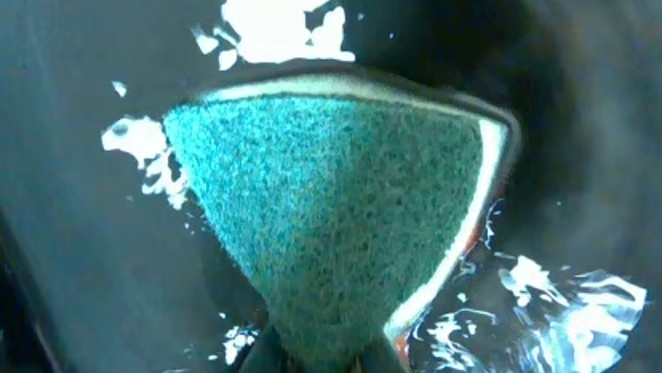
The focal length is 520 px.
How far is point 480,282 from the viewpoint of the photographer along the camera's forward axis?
0.324 ft

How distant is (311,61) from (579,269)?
0.199ft

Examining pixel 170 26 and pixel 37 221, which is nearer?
pixel 170 26

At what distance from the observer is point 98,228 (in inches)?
4.12

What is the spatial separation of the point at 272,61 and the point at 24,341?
0.281 ft

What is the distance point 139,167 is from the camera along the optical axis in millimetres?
96

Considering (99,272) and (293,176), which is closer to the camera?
(293,176)

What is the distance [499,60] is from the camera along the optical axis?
0.267 ft

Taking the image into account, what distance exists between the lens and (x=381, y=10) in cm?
8.0

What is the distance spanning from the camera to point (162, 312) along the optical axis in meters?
0.112

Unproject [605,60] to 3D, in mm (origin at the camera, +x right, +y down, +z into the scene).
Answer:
(44, -20, 82)

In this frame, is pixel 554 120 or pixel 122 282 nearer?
pixel 554 120

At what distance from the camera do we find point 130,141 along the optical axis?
0.094 metres

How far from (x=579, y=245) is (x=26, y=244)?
11.0 centimetres

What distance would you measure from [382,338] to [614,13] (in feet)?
0.203

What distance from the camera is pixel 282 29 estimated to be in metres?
0.082

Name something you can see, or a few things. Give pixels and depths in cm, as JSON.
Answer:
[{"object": "green sponge", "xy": [341, 216], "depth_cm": 7.2}]

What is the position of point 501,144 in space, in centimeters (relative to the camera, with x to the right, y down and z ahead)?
(2.9, -0.7, 8.8)
